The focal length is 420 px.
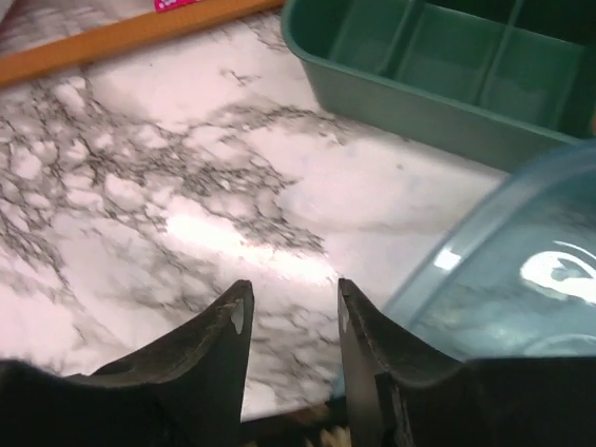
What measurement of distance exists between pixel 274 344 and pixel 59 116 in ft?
0.856

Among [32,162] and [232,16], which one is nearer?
[232,16]

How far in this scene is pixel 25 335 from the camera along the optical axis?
321mm

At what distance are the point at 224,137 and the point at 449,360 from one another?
0.279m

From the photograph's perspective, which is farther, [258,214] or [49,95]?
[49,95]

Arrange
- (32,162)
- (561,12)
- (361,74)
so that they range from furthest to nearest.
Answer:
1. (32,162)
2. (561,12)
3. (361,74)

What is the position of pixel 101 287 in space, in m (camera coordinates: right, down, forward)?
(-0.150, 0.049, 0.318)

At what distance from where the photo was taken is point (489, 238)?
19.9 cm

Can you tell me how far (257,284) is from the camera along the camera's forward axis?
0.300 metres

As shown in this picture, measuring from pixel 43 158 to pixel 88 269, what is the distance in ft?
0.342

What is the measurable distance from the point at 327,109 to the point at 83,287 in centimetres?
23.0

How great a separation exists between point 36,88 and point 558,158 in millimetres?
397

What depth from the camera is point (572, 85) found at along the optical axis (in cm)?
28.1

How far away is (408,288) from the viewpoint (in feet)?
0.661

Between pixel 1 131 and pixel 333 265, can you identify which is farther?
pixel 1 131

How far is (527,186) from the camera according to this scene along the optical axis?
197 mm

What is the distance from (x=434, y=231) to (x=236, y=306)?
206 millimetres

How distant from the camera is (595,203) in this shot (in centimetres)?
26.8

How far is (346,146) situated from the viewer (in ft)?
1.013

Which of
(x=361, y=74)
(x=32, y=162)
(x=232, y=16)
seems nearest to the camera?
(x=361, y=74)

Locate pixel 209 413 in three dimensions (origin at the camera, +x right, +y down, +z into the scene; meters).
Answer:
(-0.018, 0.039, 0.085)

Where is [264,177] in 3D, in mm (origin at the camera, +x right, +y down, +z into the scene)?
(-25, -34, 314)

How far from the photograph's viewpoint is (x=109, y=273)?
31.9 cm
